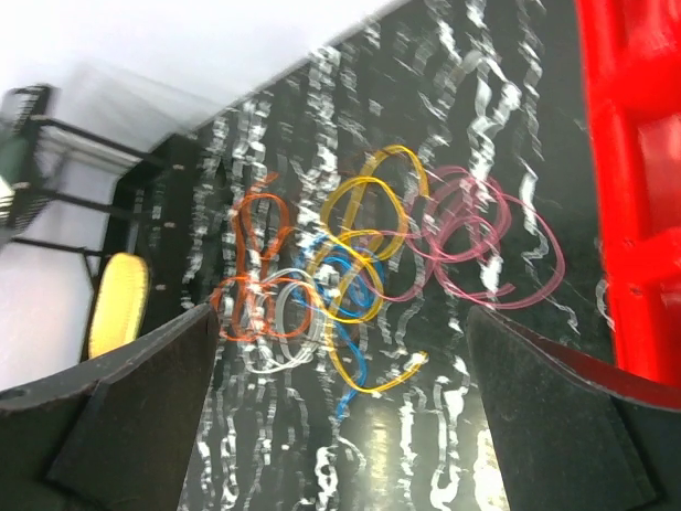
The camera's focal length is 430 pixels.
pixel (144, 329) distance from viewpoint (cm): 60.2
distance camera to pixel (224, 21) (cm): 54.5
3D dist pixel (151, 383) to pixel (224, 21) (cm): 56.1
